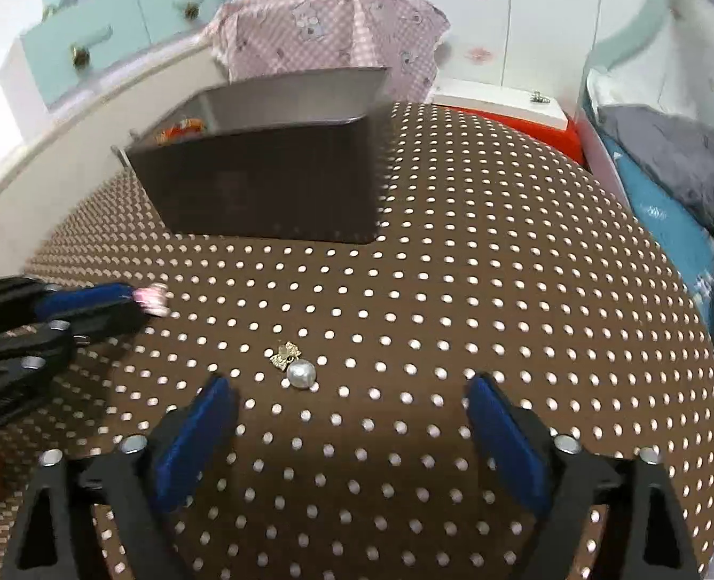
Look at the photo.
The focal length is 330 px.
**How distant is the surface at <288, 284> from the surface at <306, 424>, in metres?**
0.068 m.

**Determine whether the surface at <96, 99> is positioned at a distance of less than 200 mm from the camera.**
No.

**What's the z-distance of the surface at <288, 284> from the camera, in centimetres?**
15.5 cm.

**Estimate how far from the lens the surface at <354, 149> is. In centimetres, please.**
12.4 cm.

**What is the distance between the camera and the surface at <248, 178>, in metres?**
0.144 m.

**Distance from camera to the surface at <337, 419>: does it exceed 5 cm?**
Yes.

